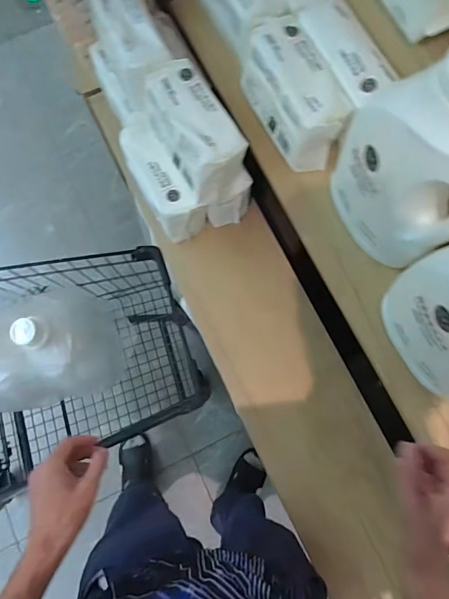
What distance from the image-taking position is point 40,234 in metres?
1.530

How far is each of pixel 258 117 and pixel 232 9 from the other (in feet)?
0.503

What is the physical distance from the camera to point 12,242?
5.018 ft

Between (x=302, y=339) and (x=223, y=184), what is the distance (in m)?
0.292

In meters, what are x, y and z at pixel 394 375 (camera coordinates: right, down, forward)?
(0.238, 0.107, 0.581)

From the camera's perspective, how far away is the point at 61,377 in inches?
29.70

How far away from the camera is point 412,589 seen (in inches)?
15.44

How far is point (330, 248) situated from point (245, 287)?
179 mm

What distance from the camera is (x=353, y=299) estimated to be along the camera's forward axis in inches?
23.89

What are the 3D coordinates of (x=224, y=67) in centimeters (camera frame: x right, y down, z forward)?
(0.0, -39.7, 71.1)

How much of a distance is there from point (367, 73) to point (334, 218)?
20.0cm

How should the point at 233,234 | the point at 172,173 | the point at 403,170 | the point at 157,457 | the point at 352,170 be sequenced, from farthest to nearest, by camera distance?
the point at 157,457 → the point at 233,234 → the point at 172,173 → the point at 352,170 → the point at 403,170

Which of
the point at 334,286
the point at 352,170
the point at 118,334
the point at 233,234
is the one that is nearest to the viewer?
the point at 352,170

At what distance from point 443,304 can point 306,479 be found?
0.376m

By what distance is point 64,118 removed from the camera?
1.660 m

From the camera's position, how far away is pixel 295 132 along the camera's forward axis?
0.586 metres

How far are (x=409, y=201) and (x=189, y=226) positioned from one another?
372mm

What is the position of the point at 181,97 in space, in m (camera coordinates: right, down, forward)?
(-0.062, -0.296, 0.608)

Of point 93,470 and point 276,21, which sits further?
point 276,21

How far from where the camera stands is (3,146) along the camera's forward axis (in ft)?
5.537

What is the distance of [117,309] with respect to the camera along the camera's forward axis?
101.4 centimetres

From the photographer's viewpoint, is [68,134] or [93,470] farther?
[68,134]

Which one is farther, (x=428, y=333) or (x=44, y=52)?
(x=44, y=52)
